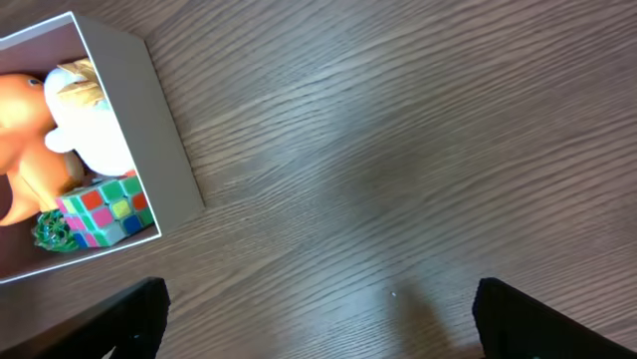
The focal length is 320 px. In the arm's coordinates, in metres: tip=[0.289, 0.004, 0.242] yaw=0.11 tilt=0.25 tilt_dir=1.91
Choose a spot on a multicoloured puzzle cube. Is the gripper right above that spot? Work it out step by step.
Multicoloured puzzle cube: pixel (105, 208)
Spot straight below the gripper: (331, 167)
Offset right in the picture ≈ -0.214 m
Offset up in the picture ≈ -0.033 m
Picture right, in the arm's axes = (cos(yaw), sin(yaw)) = (cos(0.11), sin(0.11)) = (0.994, 0.110)
Picture up, in the arm's axes = (-sin(yaw), cos(yaw)) = (-0.110, 0.994)
Move = offset right × picture right + offset up × picture up = -0.214 × (0.994, 0.110) + (-0.033) × (-0.110, 0.994) = (-0.209, -0.056) m
Goal = tip + move = (0.289, 0.004) + (-0.209, -0.056) = (0.080, -0.052) m
Distance to move = √((-0.209)² + (-0.056)²) = 0.216 m
Lined up (within 0.02 m)? 0.216 ≥ 0.02, so no
